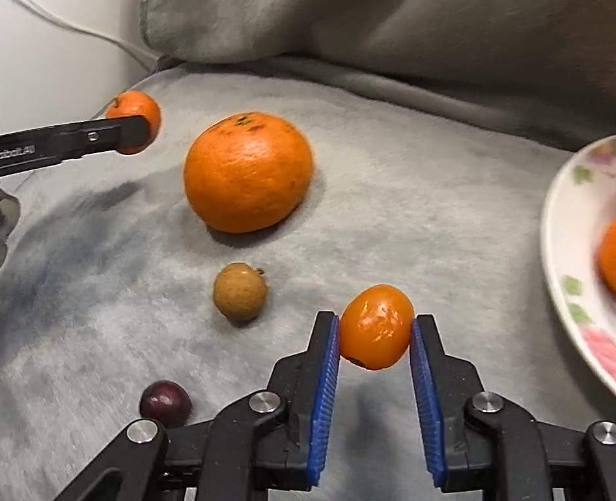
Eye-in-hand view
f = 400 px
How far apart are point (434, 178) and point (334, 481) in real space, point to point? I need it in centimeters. 16.8 cm or so.
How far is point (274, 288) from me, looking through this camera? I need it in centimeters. Its depth is about 20.0 cm.
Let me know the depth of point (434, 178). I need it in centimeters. 21.9 cm or so.
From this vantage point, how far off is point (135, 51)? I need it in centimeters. I'd estimate 42.1 cm.
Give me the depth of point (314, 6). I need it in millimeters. Somewhere near 253 mm.
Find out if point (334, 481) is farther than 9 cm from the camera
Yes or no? yes
